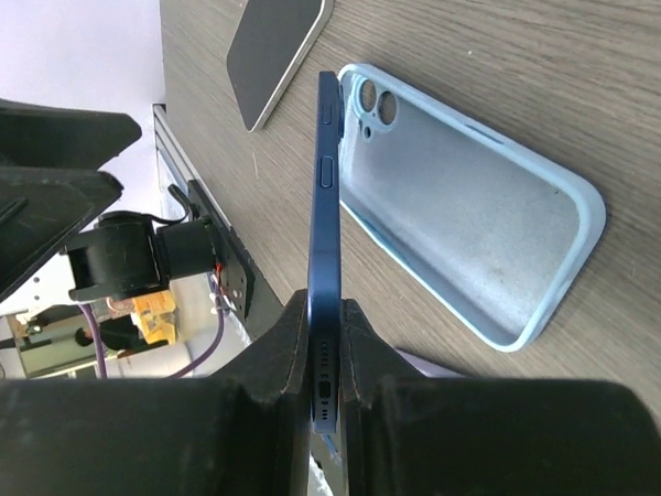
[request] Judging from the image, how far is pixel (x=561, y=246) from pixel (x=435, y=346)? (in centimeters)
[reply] 9.2
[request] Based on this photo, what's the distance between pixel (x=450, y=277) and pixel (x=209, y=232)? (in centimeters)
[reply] 35.0
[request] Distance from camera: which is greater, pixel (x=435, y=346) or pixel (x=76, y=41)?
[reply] pixel (x=76, y=41)
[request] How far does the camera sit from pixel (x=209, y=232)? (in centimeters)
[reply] 49.5
